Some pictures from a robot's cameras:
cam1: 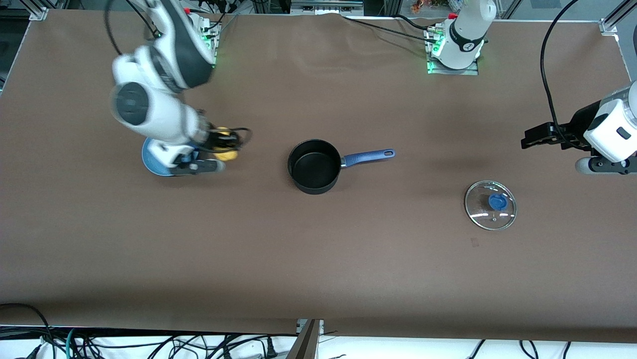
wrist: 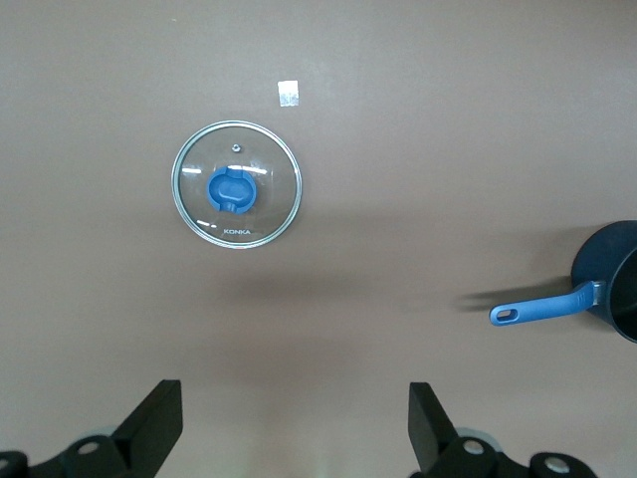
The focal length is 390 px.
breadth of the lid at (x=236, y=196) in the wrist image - 17.1 centimeters
